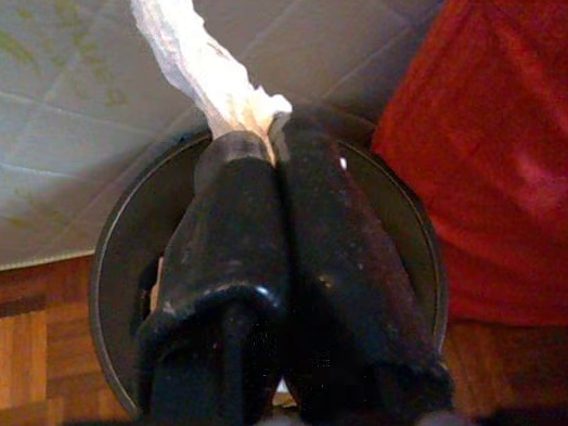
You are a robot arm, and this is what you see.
**Along the viewing direction, how far away is the crumpled white tissue @ (197, 54)? I need it in cm. No need to be exact.**
about 11 centimetres

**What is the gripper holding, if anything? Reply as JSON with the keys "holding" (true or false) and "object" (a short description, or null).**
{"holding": true, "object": "crumpled white tissue or paper"}

**which one closer to camera, point (39, 50) or point (126, 224)?**
point (39, 50)

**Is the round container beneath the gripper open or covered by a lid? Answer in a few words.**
Open, with no lid on

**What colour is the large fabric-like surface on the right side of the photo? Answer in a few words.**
Red

**What is the depth separation between point (300, 33) and point (462, 231), the farther of the two? I need it in cm. No need to be exact.**
about 6 centimetres

